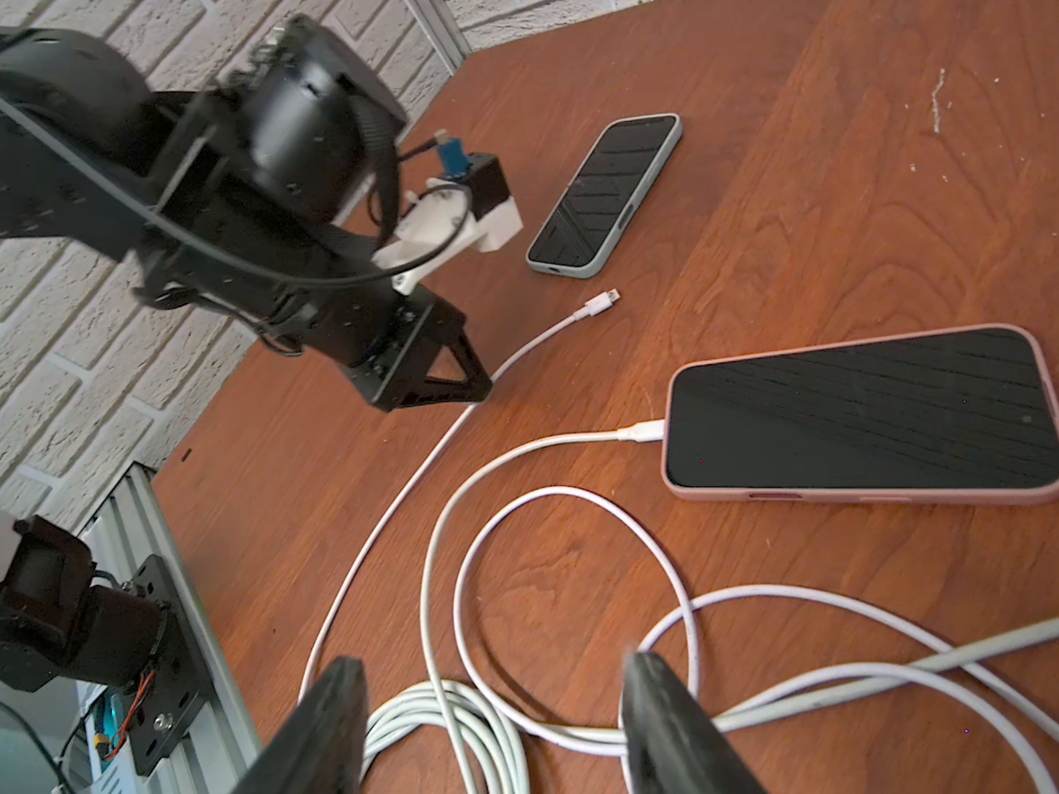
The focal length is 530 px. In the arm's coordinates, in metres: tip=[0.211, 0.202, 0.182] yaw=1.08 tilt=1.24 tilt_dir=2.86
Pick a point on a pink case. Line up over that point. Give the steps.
Pink case: at (867, 419)
Where the gripper would land: (735, 793)
Offset right in the picture: about 0.094 m
Offset up in the picture: about 0.124 m
Picture right, in the arm's axes = (cos(yaw), sin(yaw)) = (cos(1.08), sin(1.08)) = (0.471, 0.882)
Picture up, in the arm's axes = (-sin(yaw), cos(yaw)) = (-0.882, 0.471)
Move = offset right * picture right + offset up * picture up = 0.094 * (0.471, 0.882) + 0.124 * (-0.882, 0.471) = (-0.065, 0.141) m
Target = tip + move = (0.211, 0.202) + (-0.065, 0.141) = (0.146, 0.343) m
Length of the move = sqrt((-0.065)^2 + 0.141^2) = 0.155 m
Lined up before moving (within 0.02 m)? 0.155 >= 0.02, so no
